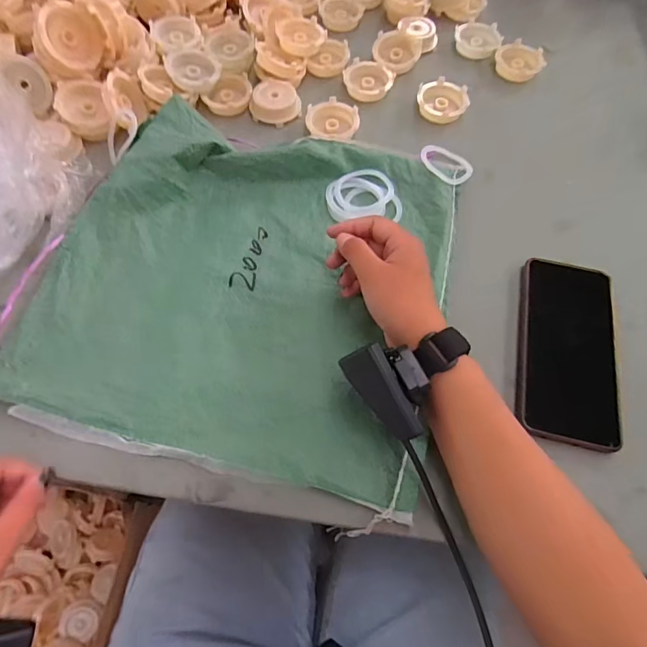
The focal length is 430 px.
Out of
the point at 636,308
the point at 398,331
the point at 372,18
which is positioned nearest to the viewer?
the point at 398,331

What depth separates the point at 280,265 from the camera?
39.9 cm

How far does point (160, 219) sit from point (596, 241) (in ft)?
1.393

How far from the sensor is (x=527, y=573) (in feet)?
0.846

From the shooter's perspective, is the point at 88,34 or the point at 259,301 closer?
the point at 259,301

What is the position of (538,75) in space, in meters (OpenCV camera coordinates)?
(0.265, -0.305, 0.527)

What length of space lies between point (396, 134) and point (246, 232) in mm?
212

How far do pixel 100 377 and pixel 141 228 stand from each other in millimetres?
147

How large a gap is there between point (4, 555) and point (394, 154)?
1.493 ft

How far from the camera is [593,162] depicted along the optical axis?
47.6cm

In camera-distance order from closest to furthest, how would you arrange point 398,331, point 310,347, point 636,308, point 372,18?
point 398,331, point 310,347, point 636,308, point 372,18

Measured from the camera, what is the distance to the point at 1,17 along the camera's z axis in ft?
1.486

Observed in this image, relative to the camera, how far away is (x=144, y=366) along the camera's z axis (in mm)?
353

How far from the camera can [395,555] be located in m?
0.415

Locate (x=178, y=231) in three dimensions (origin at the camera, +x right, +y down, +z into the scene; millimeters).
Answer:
(-139, -88, 411)

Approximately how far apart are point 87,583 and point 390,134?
0.808m

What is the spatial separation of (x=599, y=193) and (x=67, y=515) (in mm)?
888

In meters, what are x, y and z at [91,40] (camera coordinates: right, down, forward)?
(-0.244, -0.298, 0.452)

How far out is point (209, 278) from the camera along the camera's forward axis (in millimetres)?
391

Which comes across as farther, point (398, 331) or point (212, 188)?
point (212, 188)

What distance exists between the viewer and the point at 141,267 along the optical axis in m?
0.393

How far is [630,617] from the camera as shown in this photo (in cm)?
22.5

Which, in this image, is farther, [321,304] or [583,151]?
[583,151]
